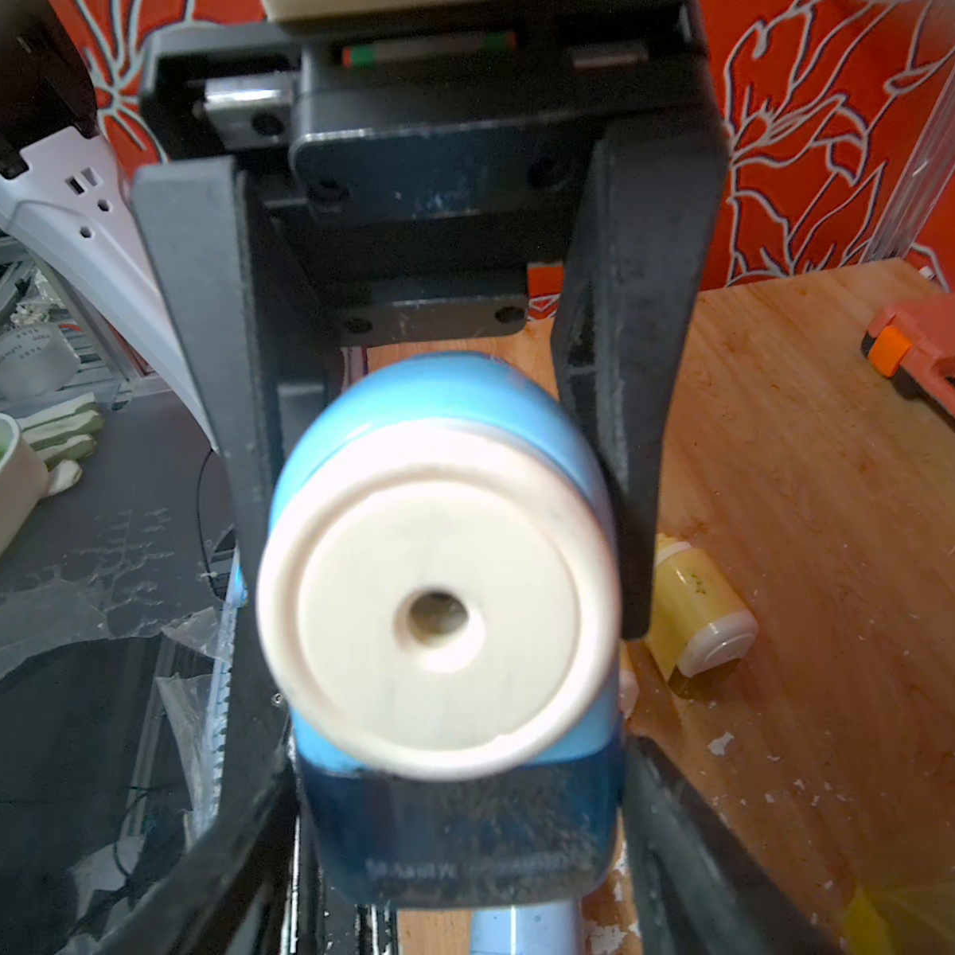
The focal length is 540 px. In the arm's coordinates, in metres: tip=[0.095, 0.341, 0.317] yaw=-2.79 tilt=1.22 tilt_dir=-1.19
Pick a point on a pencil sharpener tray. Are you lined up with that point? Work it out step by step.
Pencil sharpener tray: pixel (462, 836)
Going straight down, the gripper lands at: (461, 770)
Gap right in the picture ≈ 0.001 m
Gap up in the picture ≈ -0.011 m
Picture right, in the arm's axes = (cos(yaw), sin(yaw)) = (cos(-2.79), sin(-2.79)) = (-0.939, -0.344)
Picture up, in the arm's axes = (-sin(yaw), cos(yaw)) = (0.344, -0.939)
Move = gap right × picture right + gap up × picture up = 0.001 × (-0.939, -0.344) + (-0.011) × (0.344, -0.939) = (-0.005, 0.010) m
Target = tip + move = (0.095, 0.341) + (-0.005, 0.010) = (0.090, 0.351) m
Length of the move = √((-0.005)² + 0.010²) = 0.011 m
Lined up (within 0.02 m)? 0.011 < 0.02, so yes
